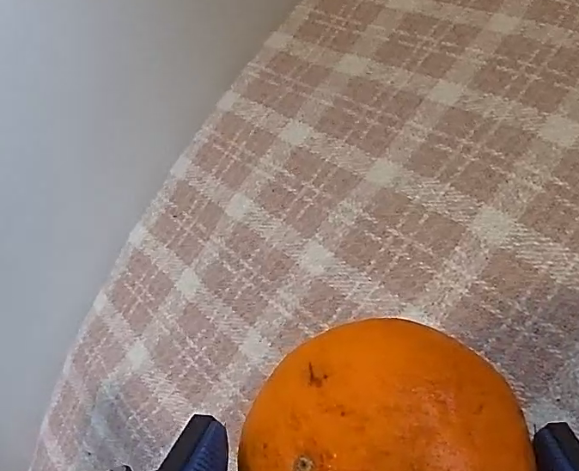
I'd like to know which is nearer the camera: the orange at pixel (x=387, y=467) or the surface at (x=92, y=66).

The orange at pixel (x=387, y=467).

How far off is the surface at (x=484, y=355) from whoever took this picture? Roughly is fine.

~14 centimeters.

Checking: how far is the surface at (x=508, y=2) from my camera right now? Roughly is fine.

~18 centimeters.

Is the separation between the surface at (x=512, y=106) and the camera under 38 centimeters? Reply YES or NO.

YES.

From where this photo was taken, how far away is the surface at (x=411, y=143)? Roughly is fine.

~18 centimeters.

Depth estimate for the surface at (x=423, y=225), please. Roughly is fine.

~16 centimeters.

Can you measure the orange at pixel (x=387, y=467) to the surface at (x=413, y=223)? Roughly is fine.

~9 centimeters.

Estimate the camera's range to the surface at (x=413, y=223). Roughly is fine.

~17 centimeters.

